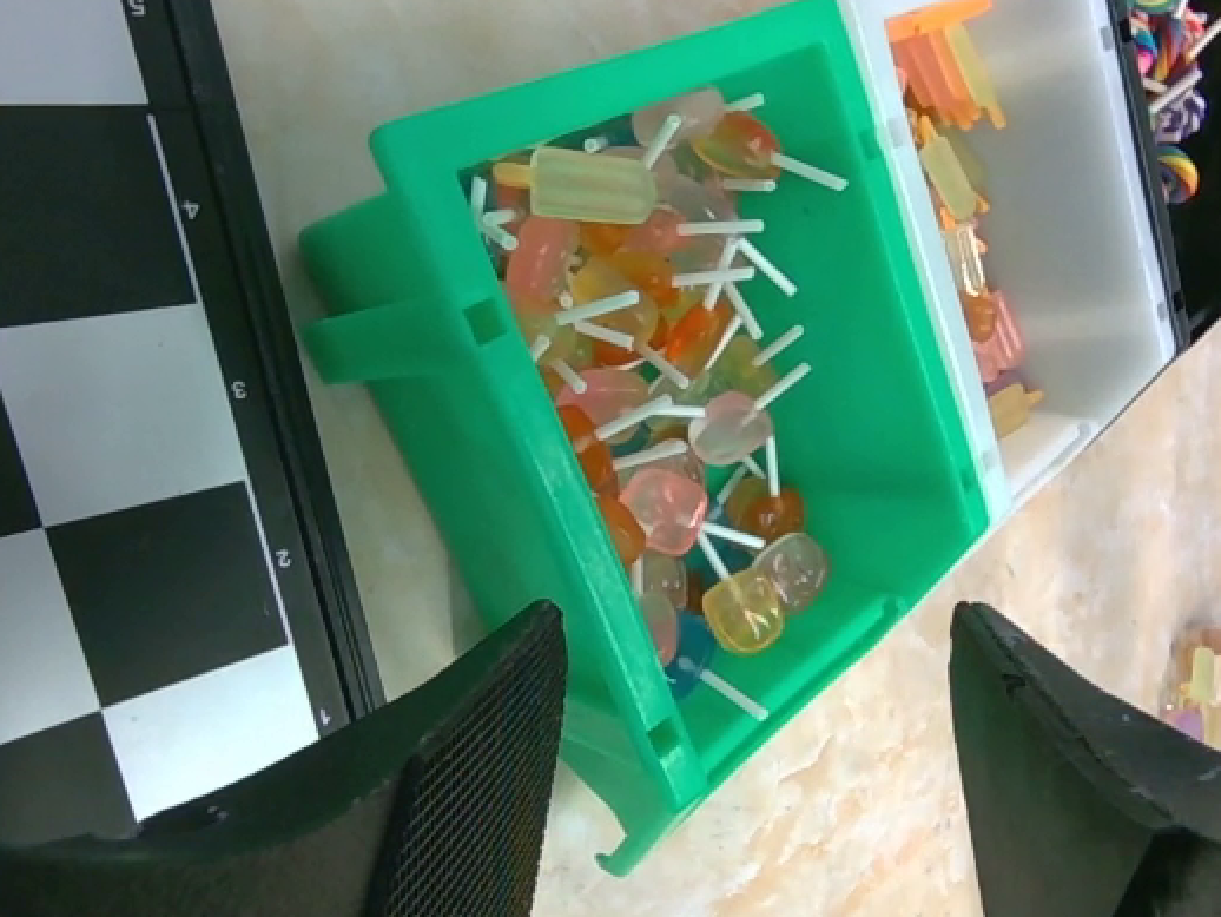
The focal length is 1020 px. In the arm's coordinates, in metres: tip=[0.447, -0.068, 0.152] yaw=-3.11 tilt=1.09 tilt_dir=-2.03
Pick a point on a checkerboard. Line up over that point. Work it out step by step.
Checkerboard: pixel (53, 614)
Spot straight below the gripper: (397, 589)
Error right in the picture ≈ -0.072 m
Error up in the picture ≈ -0.001 m
Picture right, in the arm's axes = (cos(yaw), sin(yaw)) = (cos(-3.11), sin(-3.11)) = (-1.000, -0.032)
Picture up, in the arm's axes = (-sin(yaw), cos(yaw)) = (0.032, -1.000)
Move = error right × picture right + error up × picture up = -0.072 × (-1.000, -0.032) + (-0.001) × (0.032, -1.000) = (0.072, 0.003) m
Target = tip + move = (0.447, -0.068) + (0.072, 0.003) = (0.519, -0.065) m
Distance to move = √(0.072² + 0.003²) = 0.072 m
Lined up already (within 0.02 m)? 0.072 ≥ 0.02, so no
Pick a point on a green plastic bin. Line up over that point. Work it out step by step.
Green plastic bin: pixel (420, 338)
Spot straight below the gripper: (397, 589)
Error right in the picture ≈ -0.022 m, after correcting for the viewing angle (in raw pixels, the point is right of the landing spot)
Error up in the picture ≈ 0.050 m
Picture right, in the arm's axes = (cos(yaw), sin(yaw)) = (cos(-3.11), sin(-3.11)) = (-1.000, -0.032)
Picture up, in the arm's axes = (-sin(yaw), cos(yaw)) = (0.032, -1.000)
Move = error right × picture right + error up × picture up = -0.022 × (-1.000, -0.032) + 0.050 × (0.032, -1.000) = (0.024, -0.049) m
Target = tip + move = (0.447, -0.068) + (0.024, -0.049) = (0.471, -0.117) m
Distance to move = √(0.024² + (-0.049)²) = 0.055 m
Lined up already (within 0.02 m)? 0.055 ≥ 0.02, so no
